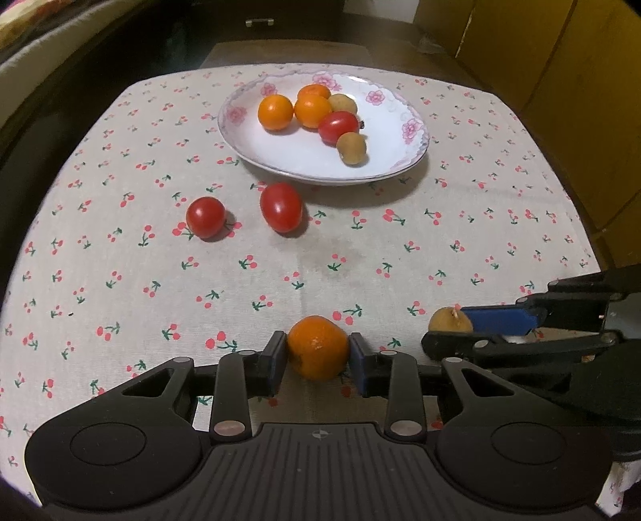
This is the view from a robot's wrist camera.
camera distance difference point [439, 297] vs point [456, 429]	0.146 meters
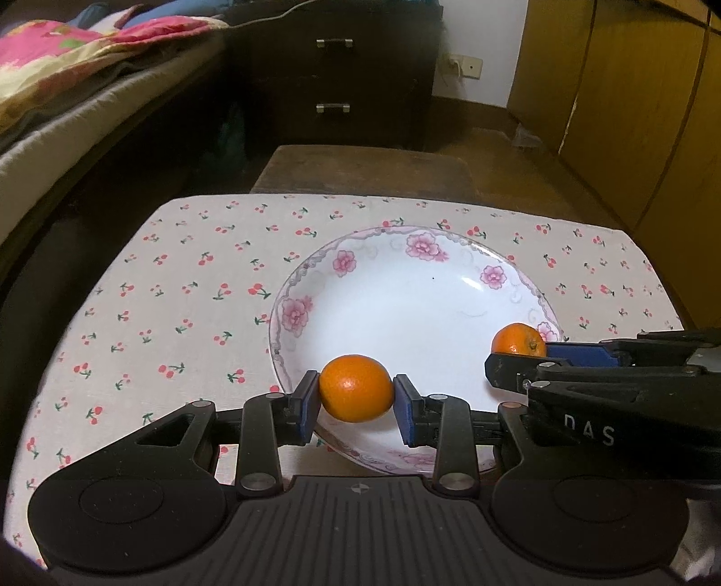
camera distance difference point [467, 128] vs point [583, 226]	0.907 meters
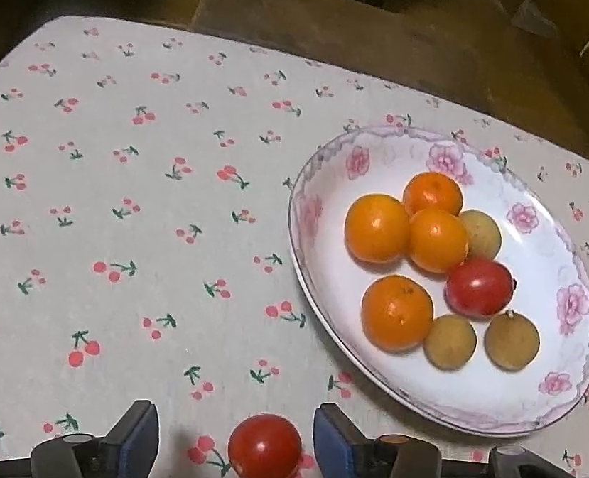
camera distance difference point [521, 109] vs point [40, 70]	0.721 meters
